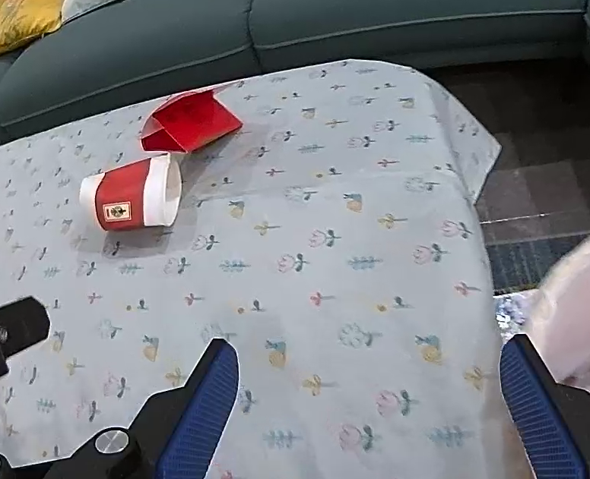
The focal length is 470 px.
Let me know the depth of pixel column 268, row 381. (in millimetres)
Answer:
around 288 mm
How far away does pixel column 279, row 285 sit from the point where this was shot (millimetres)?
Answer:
around 331 mm
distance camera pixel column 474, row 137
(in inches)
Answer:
around 20.7 in
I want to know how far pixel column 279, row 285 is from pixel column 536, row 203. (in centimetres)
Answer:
around 71.5 cm
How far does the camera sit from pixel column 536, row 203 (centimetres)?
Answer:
around 84.5 cm
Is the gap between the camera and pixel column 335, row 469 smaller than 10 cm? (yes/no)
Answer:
no
